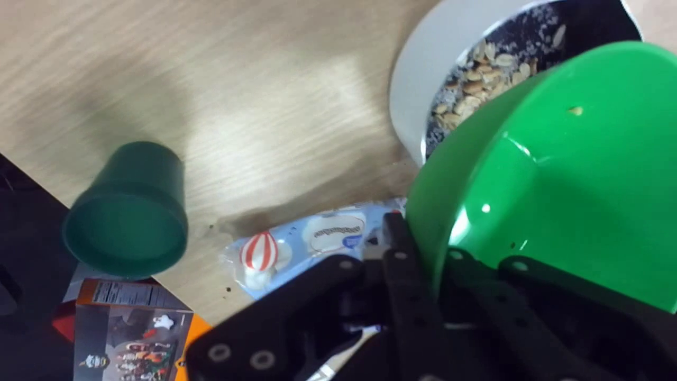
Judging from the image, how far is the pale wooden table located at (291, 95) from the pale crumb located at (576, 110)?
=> About 201 millimetres.
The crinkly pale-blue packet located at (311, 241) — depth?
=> About 358 millimetres.
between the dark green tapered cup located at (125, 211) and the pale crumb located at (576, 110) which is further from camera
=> The dark green tapered cup.
